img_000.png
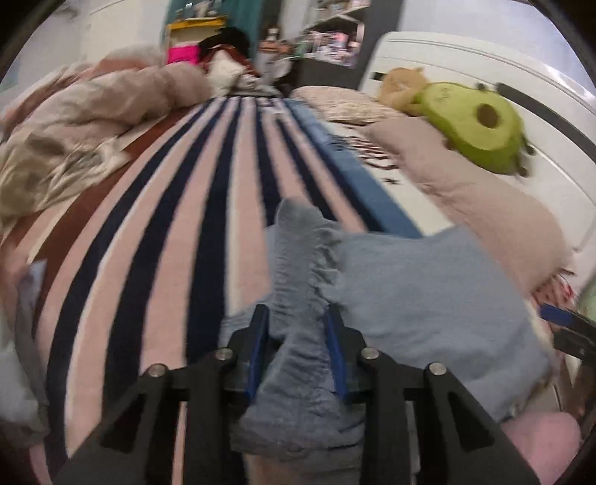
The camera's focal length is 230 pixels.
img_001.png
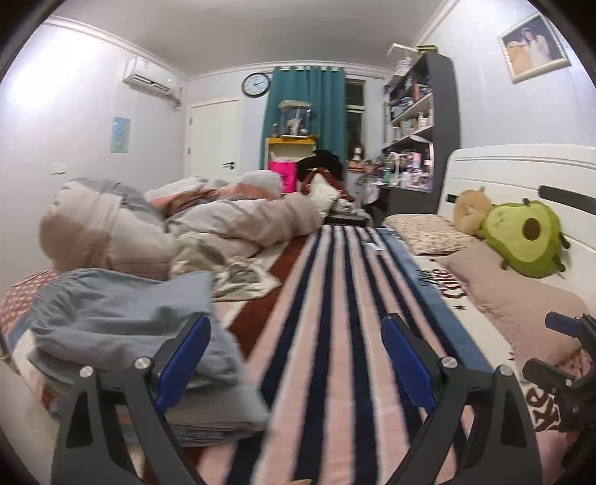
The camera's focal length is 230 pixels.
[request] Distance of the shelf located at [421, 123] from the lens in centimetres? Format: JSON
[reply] {"result_cm": 146.5}
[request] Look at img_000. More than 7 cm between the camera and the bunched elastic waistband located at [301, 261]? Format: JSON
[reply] {"result": true}
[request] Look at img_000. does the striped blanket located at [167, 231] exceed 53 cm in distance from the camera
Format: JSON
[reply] {"result": false}
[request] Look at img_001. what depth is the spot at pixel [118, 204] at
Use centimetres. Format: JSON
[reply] {"result_cm": 44.7}
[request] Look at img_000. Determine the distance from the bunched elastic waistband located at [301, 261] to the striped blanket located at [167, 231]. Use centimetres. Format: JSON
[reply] {"result_cm": 16.1}
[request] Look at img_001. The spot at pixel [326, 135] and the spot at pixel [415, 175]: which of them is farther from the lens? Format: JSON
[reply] {"result": "spot at pixel [326, 135]"}
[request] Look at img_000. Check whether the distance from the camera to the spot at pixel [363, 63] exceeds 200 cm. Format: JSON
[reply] {"result": false}
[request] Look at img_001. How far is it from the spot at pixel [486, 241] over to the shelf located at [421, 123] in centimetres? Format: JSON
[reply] {"result_cm": 130.4}
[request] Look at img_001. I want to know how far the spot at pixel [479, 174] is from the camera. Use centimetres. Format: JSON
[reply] {"result_cm": 93.3}
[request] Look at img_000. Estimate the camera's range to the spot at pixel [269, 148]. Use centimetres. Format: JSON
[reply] {"result_cm": 44.6}
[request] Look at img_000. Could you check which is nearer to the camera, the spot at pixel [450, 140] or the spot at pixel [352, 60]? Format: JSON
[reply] {"result": "spot at pixel [450, 140]"}
